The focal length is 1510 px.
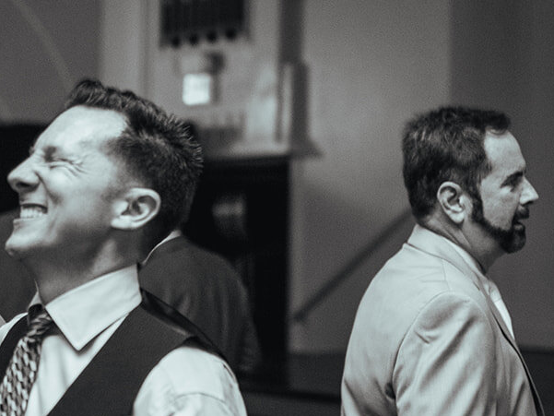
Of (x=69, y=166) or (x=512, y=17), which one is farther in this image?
(x=512, y=17)

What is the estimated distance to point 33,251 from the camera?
1733 mm

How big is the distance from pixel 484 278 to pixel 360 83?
265 inches

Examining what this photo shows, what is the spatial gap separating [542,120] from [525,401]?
21.5 ft

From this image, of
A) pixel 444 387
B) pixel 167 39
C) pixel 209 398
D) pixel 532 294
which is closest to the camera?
pixel 209 398

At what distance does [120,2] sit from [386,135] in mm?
2668

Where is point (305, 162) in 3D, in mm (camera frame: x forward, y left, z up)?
(9656, -178, 283)

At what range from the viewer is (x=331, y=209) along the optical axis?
9.44 metres

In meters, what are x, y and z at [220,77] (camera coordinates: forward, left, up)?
(10.15, 0.38, 0.86)

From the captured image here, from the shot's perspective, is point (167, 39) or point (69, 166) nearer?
point (69, 166)

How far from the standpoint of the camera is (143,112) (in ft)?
5.95

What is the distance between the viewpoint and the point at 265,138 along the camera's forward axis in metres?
9.75

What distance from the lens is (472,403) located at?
2.36 meters

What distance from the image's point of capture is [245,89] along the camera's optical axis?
32.6ft

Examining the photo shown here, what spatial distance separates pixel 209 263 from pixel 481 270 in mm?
1977

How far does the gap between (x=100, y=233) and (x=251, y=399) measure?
14.4ft

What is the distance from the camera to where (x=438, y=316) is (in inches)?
94.8

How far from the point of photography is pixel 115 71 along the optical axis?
35.5 ft

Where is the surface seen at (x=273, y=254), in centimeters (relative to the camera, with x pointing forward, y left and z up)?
(983, 2, -30)

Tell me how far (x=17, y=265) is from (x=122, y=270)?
2.56 m

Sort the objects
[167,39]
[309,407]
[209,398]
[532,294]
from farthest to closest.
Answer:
[167,39], [532,294], [309,407], [209,398]

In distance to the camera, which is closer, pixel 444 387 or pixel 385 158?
pixel 444 387

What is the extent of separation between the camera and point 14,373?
68.7 inches
